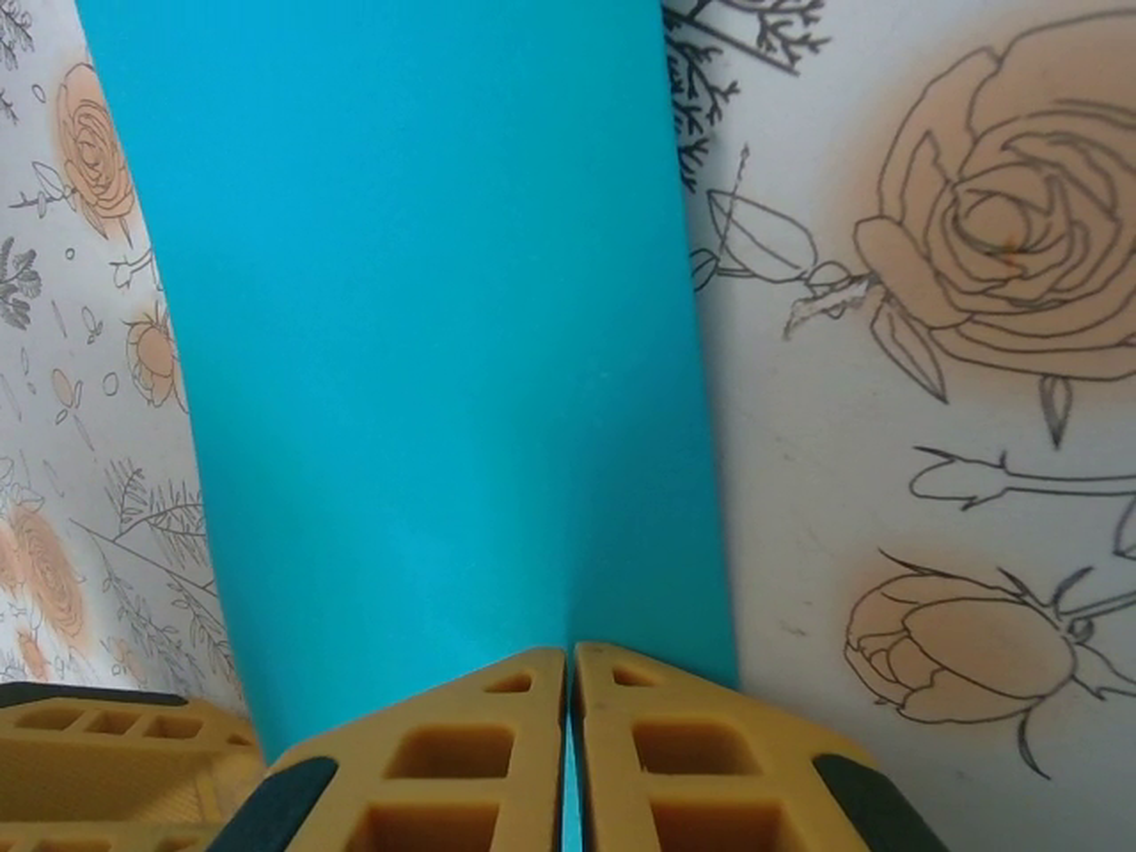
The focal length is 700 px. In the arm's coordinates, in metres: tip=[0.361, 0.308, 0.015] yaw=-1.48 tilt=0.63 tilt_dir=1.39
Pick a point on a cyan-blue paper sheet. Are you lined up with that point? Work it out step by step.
Cyan-blue paper sheet: at (412, 205)
Where the gripper would land if it went straight down: (576, 677)
Error right in the image: about -0.023 m
Error up in the image: about 0.060 m
Image right, in the arm's axes = (cos(yaw), sin(yaw)) = (cos(-1.48), sin(-1.48)) = (0.091, -0.996)
Image up, in the arm's axes = (-sin(yaw), cos(yaw)) = (0.996, 0.091)
Move = error right * image right + error up * image up = -0.023 * (0.091, -0.996) + 0.060 * (0.996, 0.091) = (0.058, 0.028) m
New position = tip + move = (0.361, 0.308) + (0.058, 0.028) = (0.419, 0.336) m
Distance to move = sqrt(0.058^2 + 0.028^2) = 0.064 m
Lined up (within 0.02 m)? 0.064 >= 0.02, so no
